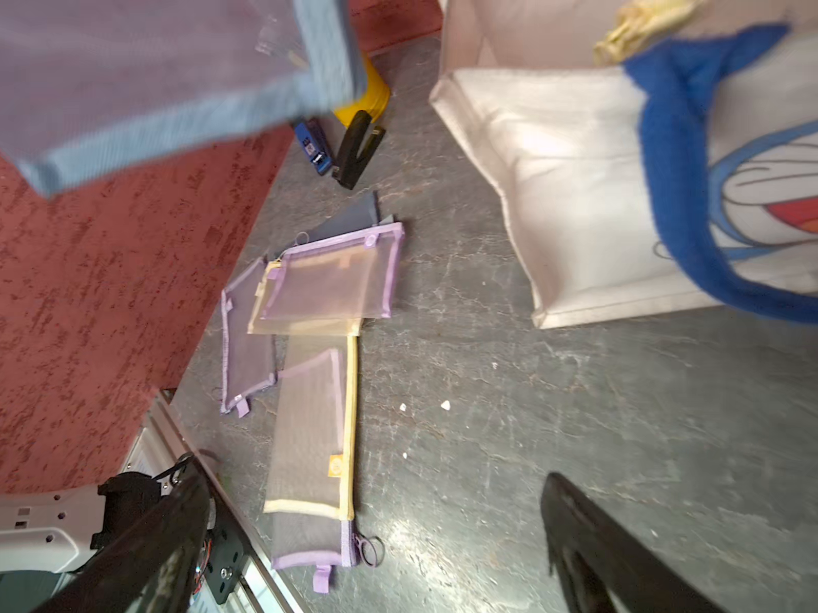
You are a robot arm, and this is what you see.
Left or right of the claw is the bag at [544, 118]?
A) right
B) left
A) right
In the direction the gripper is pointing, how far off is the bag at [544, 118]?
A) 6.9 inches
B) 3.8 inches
B) 3.8 inches
